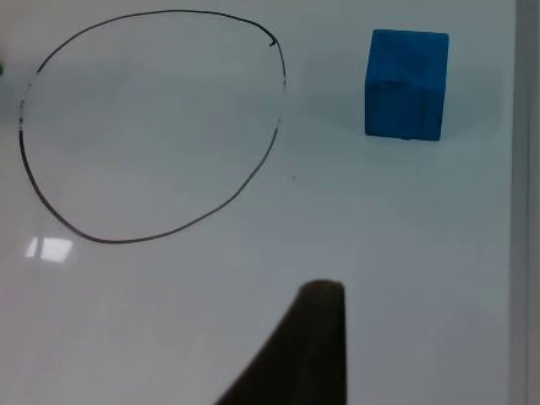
Question: Splitting the image down the middle, would the left piece hold more or less of the blue cube at (408, 61) than the right piece?
A: less
B: more
Answer: A

Question: If you read the photo like a line of English text, does the blue cube at (408, 61) come after or before the middle?
A: after
B: before
Answer: A

